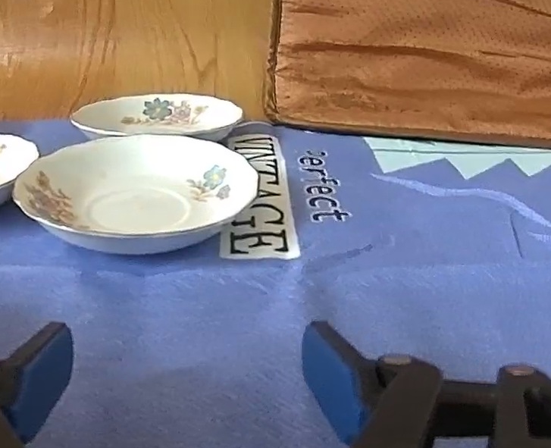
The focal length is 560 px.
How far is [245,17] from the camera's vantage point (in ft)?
1.498

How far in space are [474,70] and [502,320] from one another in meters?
0.314

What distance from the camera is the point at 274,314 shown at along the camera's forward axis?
0.206m

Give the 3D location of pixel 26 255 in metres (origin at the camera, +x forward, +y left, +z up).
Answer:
(0.232, 0.109, -0.015)

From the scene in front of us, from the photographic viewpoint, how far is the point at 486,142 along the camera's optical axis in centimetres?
39.6

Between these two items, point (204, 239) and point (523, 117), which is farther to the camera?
point (523, 117)

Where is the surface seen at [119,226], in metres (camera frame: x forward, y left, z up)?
(0.257, 0.073, -0.001)

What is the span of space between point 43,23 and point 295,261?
35.4cm

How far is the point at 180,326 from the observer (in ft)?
0.652

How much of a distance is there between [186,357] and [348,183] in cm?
16.1

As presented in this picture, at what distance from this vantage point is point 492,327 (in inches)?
7.93

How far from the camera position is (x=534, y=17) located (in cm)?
44.4

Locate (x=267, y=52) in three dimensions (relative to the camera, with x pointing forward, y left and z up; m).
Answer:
(0.466, 0.005, 0.145)

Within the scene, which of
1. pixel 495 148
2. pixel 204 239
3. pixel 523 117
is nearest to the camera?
pixel 204 239

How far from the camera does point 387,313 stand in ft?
0.680

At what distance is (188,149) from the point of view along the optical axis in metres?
0.304

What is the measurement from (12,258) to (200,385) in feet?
0.374

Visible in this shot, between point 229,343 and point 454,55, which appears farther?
point 454,55

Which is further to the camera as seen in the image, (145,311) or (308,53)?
(308,53)

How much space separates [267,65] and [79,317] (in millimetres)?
317

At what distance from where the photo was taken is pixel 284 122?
1.371ft

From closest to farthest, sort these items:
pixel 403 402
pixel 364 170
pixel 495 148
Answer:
pixel 403 402, pixel 364 170, pixel 495 148

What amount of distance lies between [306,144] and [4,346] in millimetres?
243
